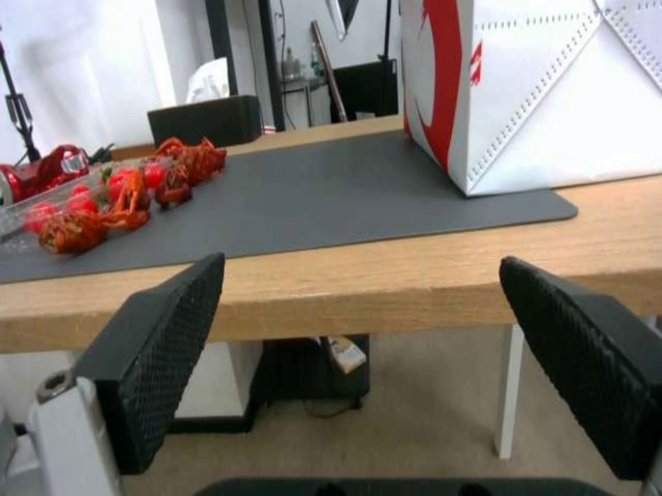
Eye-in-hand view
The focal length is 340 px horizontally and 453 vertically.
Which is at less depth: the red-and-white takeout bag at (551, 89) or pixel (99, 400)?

pixel (99, 400)

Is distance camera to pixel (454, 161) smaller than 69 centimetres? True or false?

True.

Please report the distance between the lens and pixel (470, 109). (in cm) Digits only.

24.7

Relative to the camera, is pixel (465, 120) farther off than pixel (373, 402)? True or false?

False.

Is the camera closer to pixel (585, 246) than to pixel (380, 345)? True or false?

True.

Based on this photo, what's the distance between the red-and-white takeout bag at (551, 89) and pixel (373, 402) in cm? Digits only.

112.5

